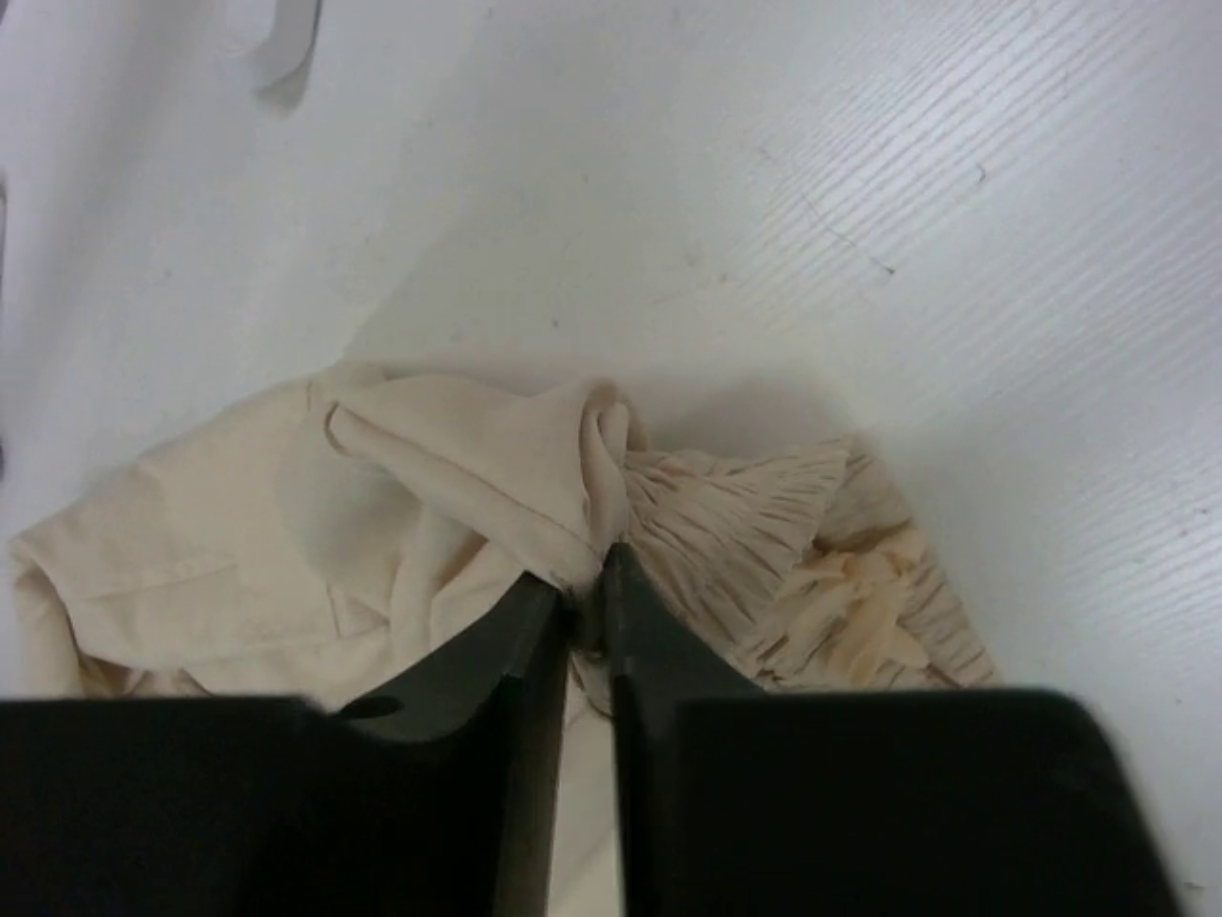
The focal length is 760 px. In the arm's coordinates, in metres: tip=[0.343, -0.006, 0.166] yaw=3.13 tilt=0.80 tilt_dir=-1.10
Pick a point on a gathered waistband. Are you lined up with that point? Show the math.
Gathered waistband: at (764, 516)
Spot straight below the gripper: (588, 561)
Error right in the picture ≈ 0.013 m
Error up in the picture ≈ -0.011 m (measured parallel to the ground, though from here the point appears above the landing spot)
Picture right, in the arm's axes = (cos(yaw), sin(yaw)) = (cos(3.13), sin(3.13)) = (-1.000, 0.012)
Picture up, in the arm's axes = (-sin(yaw), cos(yaw)) = (-0.012, -1.000)
Move = error right * picture right + error up * picture up = 0.013 * (-1.000, 0.012) + (-0.011) * (-0.012, -1.000) = (-0.013, 0.011) m
Target = tip + move = (0.343, -0.006) + (-0.013, 0.011) = (0.330, 0.005) m
Length of the move = sqrt((-0.013)^2 + 0.011^2) = 0.017 m
Lined up (within 0.02 m)? 0.017 < 0.02, so yes
